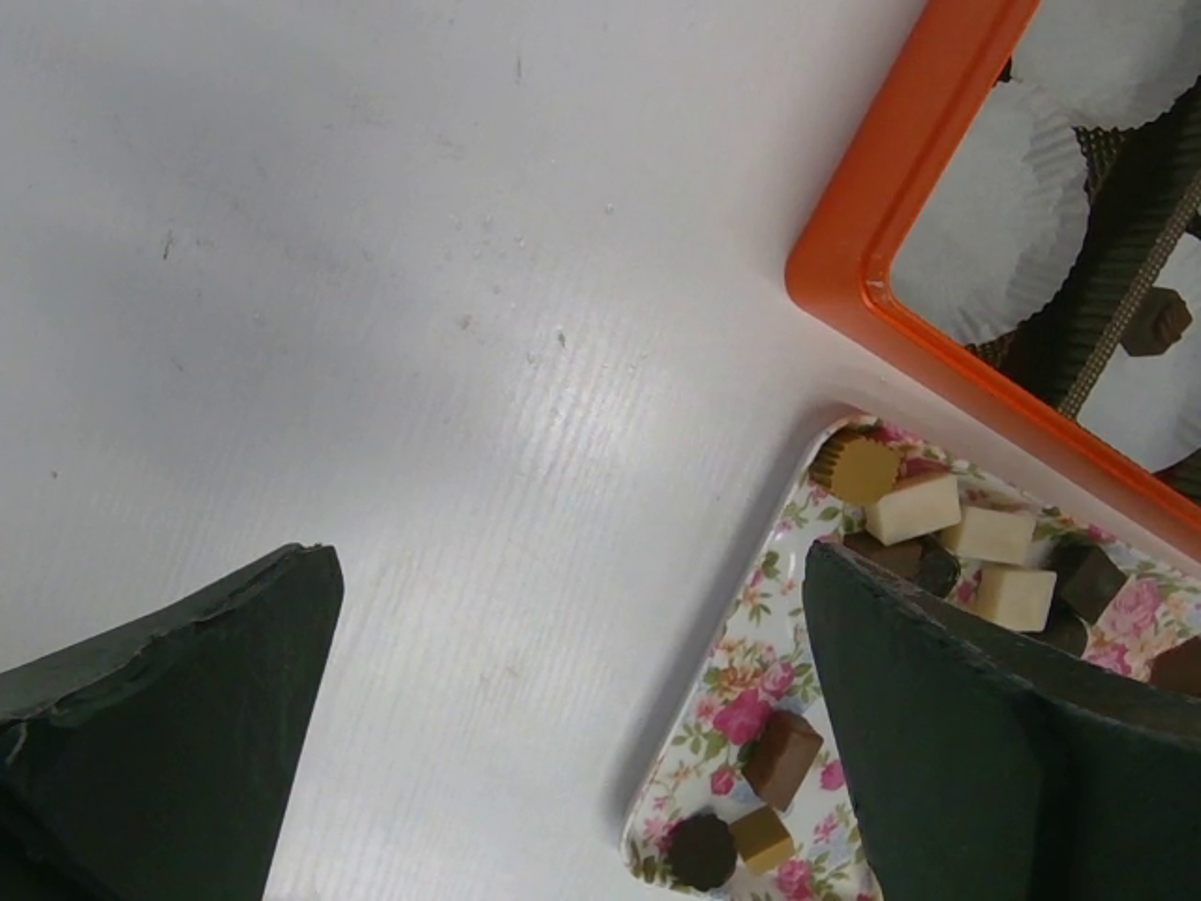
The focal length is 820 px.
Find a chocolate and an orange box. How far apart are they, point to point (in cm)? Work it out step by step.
Chocolate: pixel (914, 507), depth ≈ 32.3 cm
Orange box: pixel (890, 160), depth ≈ 27.5 cm
Difference in the image plane ≈ 12.4 cm
Depth difference = 32.3 - 27.5 = 4.8 cm
Distance = √(difference in the image plane² + depth difference²) = √(12.4² + 4.8²) = 13.3 cm
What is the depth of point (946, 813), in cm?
9.2
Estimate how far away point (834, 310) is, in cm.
28.9
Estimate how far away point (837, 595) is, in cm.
13.0
